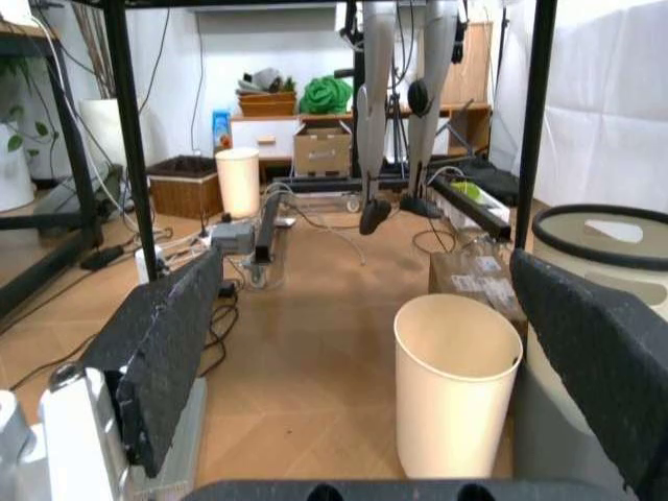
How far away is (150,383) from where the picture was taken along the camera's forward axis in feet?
0.245

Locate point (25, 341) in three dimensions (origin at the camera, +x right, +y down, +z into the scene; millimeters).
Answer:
(-999, 211, 1091)

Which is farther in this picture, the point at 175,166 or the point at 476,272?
the point at 175,166

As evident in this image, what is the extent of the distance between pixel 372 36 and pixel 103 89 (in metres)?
2.033

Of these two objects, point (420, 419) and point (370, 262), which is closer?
point (420, 419)

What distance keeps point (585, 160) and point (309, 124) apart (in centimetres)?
153.5

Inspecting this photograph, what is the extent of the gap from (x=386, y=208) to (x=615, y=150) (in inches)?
41.37

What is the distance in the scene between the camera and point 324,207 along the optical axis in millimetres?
1978

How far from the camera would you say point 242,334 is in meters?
1.093

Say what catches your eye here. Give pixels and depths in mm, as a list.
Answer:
- cream bin (454, 382): 530 mm

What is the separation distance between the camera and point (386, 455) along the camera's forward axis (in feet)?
2.414

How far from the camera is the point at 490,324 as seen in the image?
2.188 ft

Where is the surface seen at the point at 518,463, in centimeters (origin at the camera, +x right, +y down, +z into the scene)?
(34.8, 29.1, 62.4)

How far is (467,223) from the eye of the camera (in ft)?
5.483

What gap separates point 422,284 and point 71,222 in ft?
5.550

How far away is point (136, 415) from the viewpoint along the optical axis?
70 mm

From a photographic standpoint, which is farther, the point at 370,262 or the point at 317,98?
the point at 317,98

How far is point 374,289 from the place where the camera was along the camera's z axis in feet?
4.247
